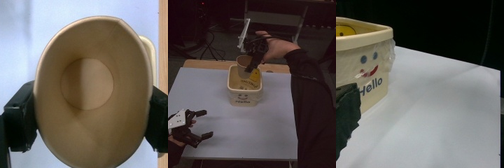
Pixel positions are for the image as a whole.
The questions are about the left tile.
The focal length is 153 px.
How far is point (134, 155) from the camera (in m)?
0.37
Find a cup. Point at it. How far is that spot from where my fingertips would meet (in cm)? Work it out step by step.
Where the fingertips would meet: at (83, 92), depth ≈ 11.2 cm
Cup: at (94, 91), depth ≈ 15.7 cm
Forward = object depth - fingertip depth = 15.7 - 11.2 = 4.5 cm
Right of the fingertips ≈ 1.6 cm
Down from the fingertips ≈ 0.1 cm
Total distance = √(forward² + right² + down²) = √(4.5² + 1.6² + 0.1²) = 4.8 cm
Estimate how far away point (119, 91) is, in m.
0.13
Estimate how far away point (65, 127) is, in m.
0.10
